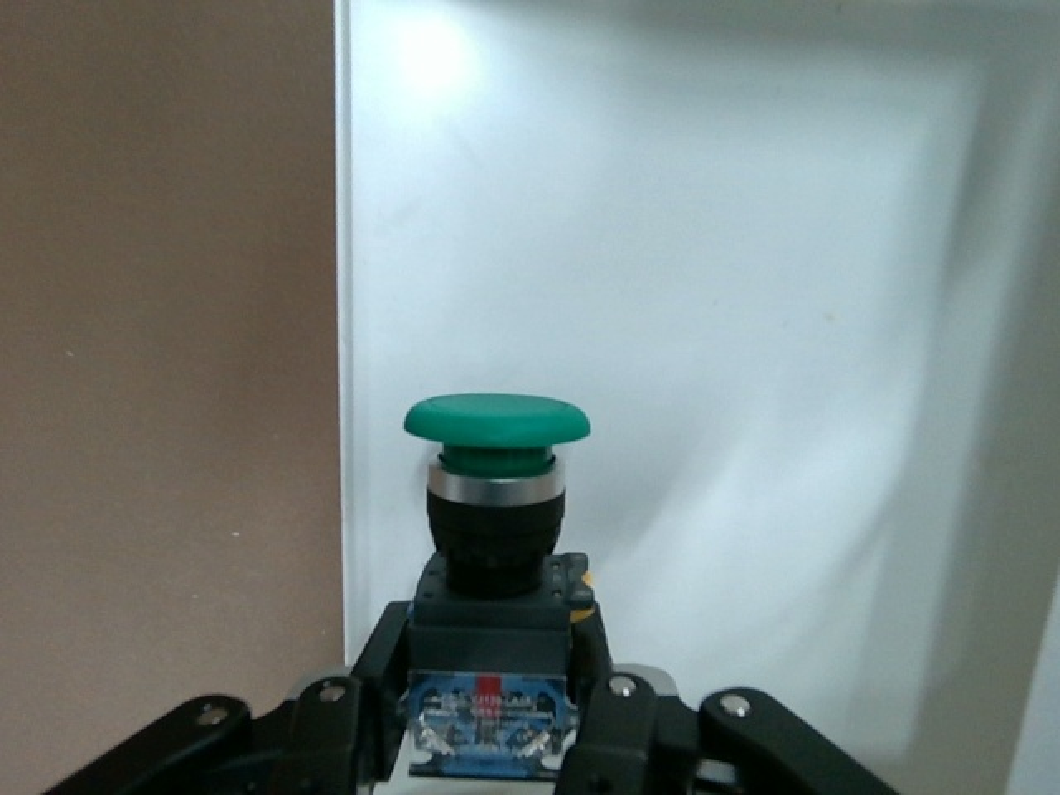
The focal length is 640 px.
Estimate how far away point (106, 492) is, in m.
0.266
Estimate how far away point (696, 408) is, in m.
0.235
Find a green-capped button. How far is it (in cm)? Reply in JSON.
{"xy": [494, 434], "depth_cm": 12.9}
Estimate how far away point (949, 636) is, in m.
0.264
